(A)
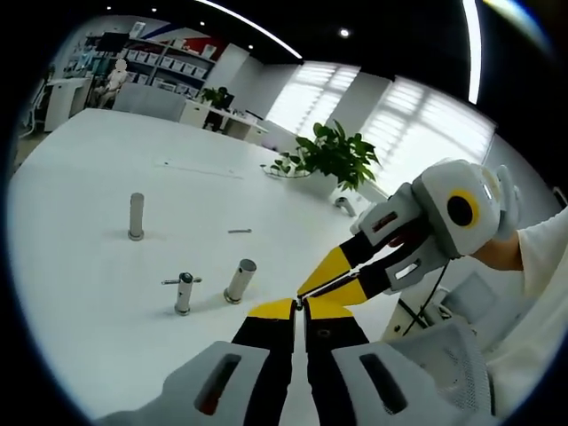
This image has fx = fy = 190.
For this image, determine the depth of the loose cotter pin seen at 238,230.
1.1 feet.
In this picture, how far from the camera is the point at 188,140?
2.0 feet.
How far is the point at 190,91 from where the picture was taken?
11.0 feet.
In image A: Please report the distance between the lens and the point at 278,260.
1.1 feet.
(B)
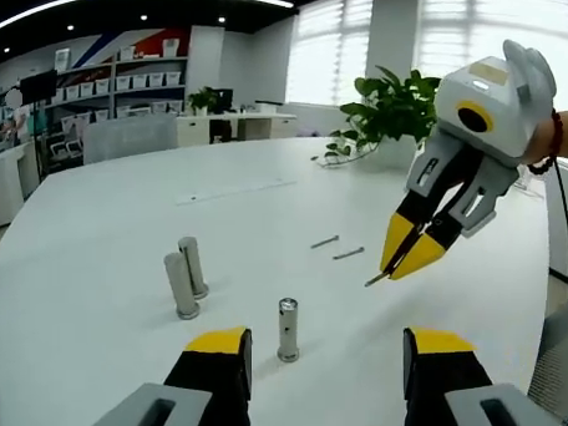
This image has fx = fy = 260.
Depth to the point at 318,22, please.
10.5 feet.
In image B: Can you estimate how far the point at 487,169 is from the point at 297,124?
13.0 feet.
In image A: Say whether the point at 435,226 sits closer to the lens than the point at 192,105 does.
Yes.
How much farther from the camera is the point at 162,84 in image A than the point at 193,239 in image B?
8.0 feet.
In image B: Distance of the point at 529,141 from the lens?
0.4 feet.
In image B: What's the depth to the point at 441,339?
0.3 feet.
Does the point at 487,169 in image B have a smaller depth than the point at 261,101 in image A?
Yes.
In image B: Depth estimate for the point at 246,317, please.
0.8 feet.
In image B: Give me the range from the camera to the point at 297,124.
12.7 feet.
